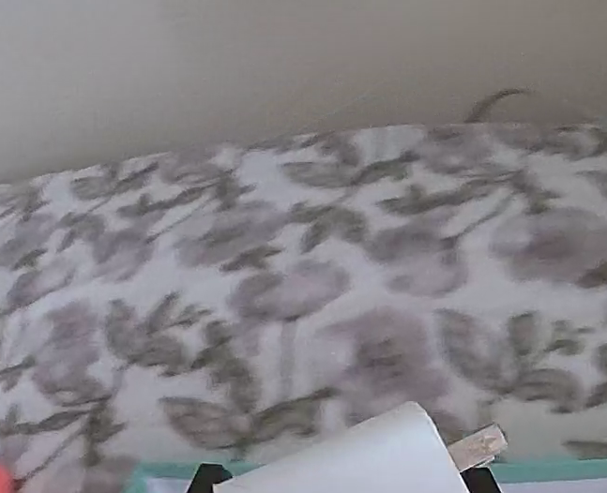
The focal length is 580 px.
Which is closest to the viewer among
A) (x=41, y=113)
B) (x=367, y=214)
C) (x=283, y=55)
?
(x=367, y=214)

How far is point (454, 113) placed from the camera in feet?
1.450

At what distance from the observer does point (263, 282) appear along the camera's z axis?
0.348 m

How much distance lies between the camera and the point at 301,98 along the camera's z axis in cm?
46.2

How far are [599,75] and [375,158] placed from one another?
0.188 meters

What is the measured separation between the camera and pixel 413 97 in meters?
0.441

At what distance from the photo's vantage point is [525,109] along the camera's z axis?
16.58 inches

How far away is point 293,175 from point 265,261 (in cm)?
8.4

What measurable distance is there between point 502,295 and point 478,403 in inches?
2.63

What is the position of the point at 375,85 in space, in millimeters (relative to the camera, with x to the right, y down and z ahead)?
(55, -128, 442)

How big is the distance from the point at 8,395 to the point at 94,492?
0.112m

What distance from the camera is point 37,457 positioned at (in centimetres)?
29.8

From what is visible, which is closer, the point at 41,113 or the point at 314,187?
the point at 314,187

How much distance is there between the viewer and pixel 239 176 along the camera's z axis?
0.432 m

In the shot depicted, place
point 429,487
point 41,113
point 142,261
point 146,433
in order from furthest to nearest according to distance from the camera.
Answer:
point 41,113 → point 142,261 → point 146,433 → point 429,487

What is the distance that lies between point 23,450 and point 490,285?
0.950 ft

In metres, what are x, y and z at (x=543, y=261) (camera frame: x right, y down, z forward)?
(0.134, 0.006, 0.305)

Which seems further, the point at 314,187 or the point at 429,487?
the point at 314,187

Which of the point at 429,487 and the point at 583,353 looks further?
the point at 583,353

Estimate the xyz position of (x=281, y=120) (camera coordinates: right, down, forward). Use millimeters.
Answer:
(-19, -106, 477)

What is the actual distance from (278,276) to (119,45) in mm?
264

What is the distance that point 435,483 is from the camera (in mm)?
89

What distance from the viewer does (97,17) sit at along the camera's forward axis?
17.40 inches
